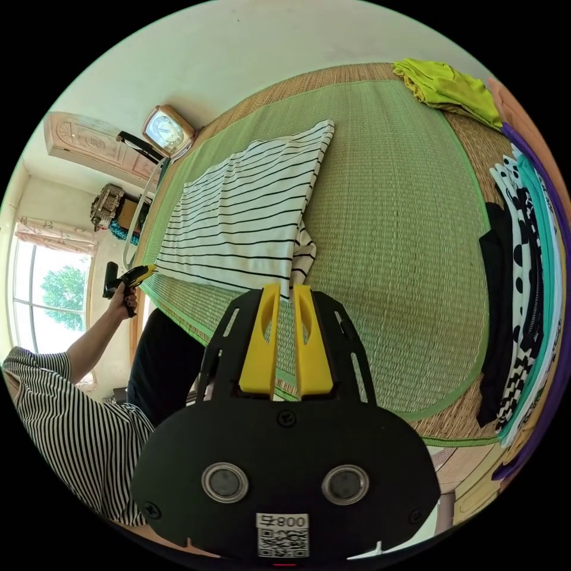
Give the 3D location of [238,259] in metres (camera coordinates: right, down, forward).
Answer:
(-0.079, -0.050, 0.258)

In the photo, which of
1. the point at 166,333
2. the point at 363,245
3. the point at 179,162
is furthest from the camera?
the point at 179,162

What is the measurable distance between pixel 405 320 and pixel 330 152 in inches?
11.22

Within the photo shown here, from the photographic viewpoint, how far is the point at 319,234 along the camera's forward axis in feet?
0.72

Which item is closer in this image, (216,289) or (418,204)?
(418,204)

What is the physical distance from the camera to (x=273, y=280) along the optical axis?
21.6 centimetres

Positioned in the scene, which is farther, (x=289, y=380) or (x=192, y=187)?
(x=192, y=187)

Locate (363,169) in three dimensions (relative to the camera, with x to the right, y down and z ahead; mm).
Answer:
(115, -183, 196)

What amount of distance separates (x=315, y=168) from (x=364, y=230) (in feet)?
0.42

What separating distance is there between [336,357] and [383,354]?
12.8cm

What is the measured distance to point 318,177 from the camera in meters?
0.23

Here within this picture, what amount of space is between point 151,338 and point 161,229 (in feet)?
1.57

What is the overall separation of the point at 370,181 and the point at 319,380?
10.00 inches

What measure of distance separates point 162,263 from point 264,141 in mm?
444

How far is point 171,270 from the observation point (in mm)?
392

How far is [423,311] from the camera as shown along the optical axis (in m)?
0.14

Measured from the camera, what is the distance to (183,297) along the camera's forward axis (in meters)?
0.37

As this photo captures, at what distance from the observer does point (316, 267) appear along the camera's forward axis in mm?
214

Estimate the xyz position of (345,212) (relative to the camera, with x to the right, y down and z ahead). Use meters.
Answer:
(0.079, -0.107, 0.204)

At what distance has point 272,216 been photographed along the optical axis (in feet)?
0.80

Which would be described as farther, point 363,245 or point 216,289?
point 216,289

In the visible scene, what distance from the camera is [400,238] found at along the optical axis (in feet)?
0.55

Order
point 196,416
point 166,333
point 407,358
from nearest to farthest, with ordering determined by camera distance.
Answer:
point 196,416
point 407,358
point 166,333
